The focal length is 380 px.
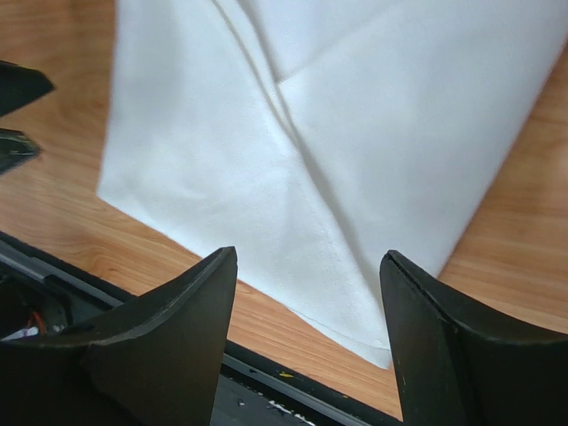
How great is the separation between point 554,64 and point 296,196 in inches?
5.37

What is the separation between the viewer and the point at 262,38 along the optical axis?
202 millimetres

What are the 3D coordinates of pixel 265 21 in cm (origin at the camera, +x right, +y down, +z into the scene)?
(-0.9, -9.9, 19.7)

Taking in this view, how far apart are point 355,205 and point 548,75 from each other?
10.2 cm

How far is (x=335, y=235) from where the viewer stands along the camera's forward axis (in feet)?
0.708

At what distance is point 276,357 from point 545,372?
25.2cm

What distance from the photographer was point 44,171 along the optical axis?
1.259ft

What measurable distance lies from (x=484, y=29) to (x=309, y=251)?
0.469 ft

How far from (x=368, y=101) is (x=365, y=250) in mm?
79

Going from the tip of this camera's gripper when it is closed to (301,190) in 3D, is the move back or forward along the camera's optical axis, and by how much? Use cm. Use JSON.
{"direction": "forward", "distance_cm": 6.9}

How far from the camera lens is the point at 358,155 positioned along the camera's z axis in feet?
0.633

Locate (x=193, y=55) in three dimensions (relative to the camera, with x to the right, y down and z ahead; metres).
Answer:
(-0.054, -0.094, 0.231)

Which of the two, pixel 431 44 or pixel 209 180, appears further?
pixel 209 180

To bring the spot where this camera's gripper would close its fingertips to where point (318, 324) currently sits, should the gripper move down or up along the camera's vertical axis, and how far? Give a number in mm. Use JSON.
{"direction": "down", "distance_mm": 54}

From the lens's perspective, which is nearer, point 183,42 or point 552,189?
point 552,189

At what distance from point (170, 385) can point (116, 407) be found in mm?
19

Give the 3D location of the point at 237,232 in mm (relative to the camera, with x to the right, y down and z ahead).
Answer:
(-30, 13, 254)

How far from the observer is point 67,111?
0.327 m

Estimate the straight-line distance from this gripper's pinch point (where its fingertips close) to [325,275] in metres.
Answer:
0.083

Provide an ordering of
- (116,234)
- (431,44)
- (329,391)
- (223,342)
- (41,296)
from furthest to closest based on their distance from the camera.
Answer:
(41,296), (116,234), (329,391), (431,44), (223,342)

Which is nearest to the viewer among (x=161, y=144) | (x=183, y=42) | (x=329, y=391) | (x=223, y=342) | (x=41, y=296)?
(x=223, y=342)

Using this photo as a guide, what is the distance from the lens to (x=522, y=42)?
5.48 inches

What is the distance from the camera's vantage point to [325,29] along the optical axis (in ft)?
0.595

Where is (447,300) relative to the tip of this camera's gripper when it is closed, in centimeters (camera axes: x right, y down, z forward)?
(3.0, 0.4, -6.2)

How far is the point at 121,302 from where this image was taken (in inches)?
15.60

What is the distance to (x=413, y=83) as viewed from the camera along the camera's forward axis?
166 mm

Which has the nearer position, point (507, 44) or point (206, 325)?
point (206, 325)
